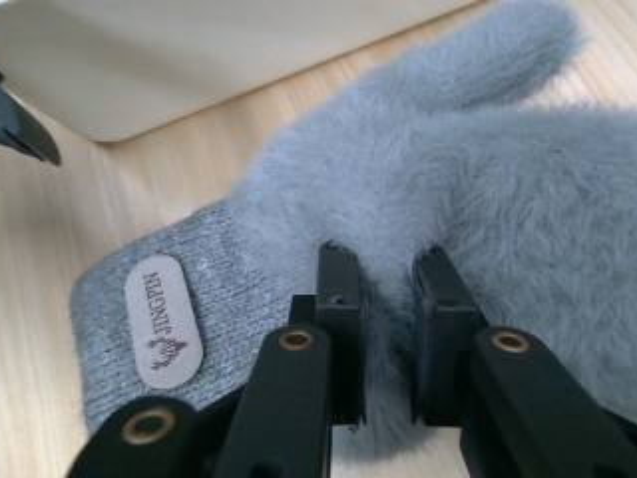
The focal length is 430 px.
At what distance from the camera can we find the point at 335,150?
0.344 ft

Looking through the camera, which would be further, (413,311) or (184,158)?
(184,158)

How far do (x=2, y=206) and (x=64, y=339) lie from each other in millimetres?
85

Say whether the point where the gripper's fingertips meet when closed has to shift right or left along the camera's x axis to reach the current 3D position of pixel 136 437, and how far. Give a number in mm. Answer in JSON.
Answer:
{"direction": "left", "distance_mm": 35}

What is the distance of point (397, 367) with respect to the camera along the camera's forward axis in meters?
0.090

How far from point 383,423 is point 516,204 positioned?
60 mm

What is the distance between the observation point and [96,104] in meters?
0.194

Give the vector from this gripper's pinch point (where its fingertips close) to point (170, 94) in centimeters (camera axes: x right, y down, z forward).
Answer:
(-8.2, -7.4, 9.1)

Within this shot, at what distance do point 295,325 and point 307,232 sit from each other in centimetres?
2.8

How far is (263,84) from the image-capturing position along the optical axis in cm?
22.7

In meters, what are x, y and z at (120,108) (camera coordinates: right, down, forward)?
(-0.091, -0.060, 0.202)

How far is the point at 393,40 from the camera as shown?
22.3cm

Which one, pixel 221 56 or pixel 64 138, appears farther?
pixel 64 138

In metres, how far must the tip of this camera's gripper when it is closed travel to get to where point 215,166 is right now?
0.131

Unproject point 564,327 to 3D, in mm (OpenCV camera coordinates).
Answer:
(56, 20, 96)

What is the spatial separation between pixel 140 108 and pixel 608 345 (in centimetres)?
20.5

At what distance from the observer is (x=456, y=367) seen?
0.075 metres

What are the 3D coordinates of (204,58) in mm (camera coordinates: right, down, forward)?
(-49, -78, 188)

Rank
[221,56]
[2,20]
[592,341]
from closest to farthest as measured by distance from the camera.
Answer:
[592,341]
[2,20]
[221,56]

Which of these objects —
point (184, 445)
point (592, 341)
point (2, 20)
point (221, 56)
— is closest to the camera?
point (184, 445)

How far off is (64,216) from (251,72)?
0.120m

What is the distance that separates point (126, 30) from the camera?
0.526 ft

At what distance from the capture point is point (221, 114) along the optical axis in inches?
8.92

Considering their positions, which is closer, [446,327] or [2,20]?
[446,327]

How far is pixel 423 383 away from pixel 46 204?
224 mm

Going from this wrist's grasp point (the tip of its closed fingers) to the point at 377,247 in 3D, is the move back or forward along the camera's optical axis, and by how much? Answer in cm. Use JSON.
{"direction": "back", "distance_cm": 2.0}

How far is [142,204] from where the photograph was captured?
0.219 m
